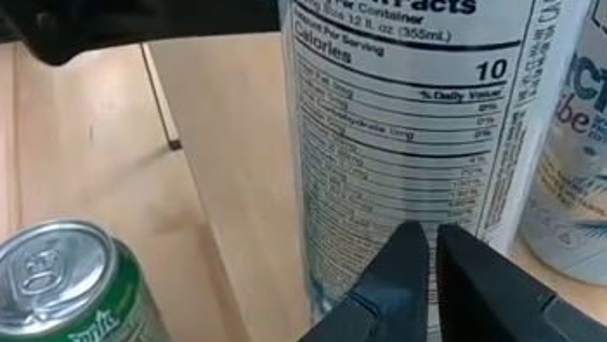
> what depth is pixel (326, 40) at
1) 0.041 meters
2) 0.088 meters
2)
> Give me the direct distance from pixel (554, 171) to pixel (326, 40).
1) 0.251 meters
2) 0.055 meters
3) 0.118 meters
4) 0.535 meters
3)
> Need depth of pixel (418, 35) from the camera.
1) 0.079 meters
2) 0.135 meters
1)
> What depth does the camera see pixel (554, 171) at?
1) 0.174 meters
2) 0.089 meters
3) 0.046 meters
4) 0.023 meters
1)
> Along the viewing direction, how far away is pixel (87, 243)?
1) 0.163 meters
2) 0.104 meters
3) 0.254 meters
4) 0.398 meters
3)
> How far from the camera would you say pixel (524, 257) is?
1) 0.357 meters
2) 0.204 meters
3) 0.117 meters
2)
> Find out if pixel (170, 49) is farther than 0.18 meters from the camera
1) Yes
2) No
1)
